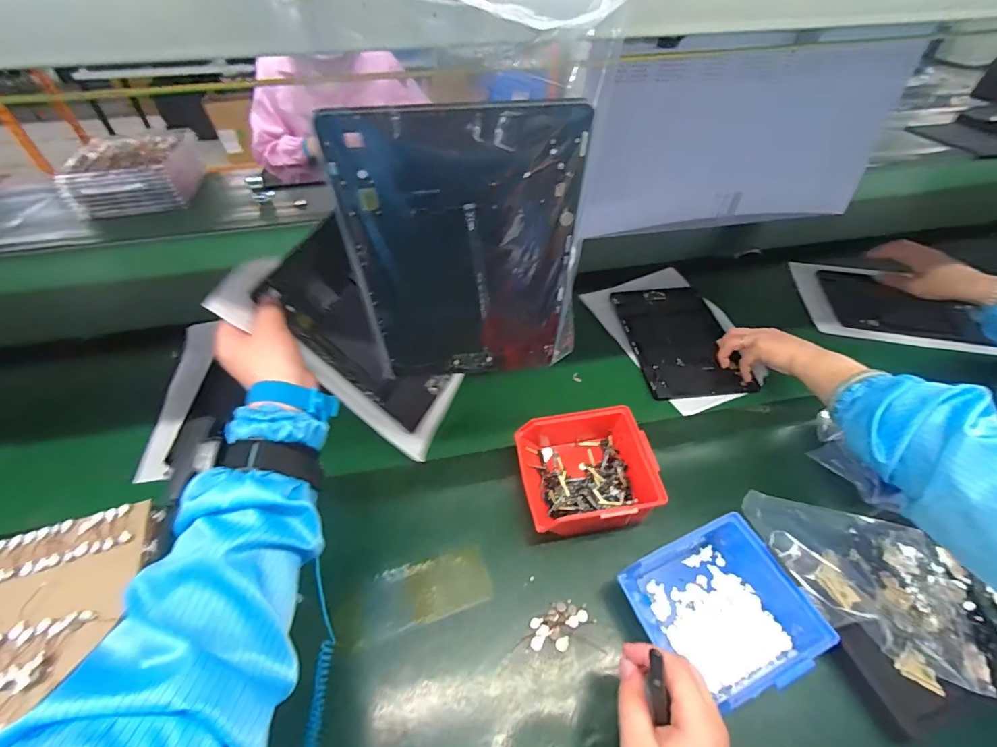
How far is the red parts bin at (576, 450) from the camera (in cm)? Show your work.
Endpoints: (522, 483), (656, 459)
Real size ≈ 15.6 cm
Size in pixels = √((656 - 522)² + (483 - 459)²) = 136 px
Focal length ≈ 430 px
Depth = focal length · real size / size in pixels = 430 · 15.6 / 136 = 49.3 cm
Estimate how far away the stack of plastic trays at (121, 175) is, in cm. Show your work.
Endpoints: (55, 183), (205, 168)
Real size ≈ 36.0 cm
Size in pixels = √((205 - 55)² + (183 - 168)²) = 151 px
Depth = focal length · real size / size in pixels = 430 · 36.0 / 151 = 102.5 cm
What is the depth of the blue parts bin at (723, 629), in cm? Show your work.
Endpoints: (668, 543), (783, 687)
Real size ≈ 17.1 cm
Size in pixels = √((783 - 668)² + (687 - 543)²) = 184 px
Depth = focal length · real size / size in pixels = 430 · 17.1 / 184 = 40.0 cm
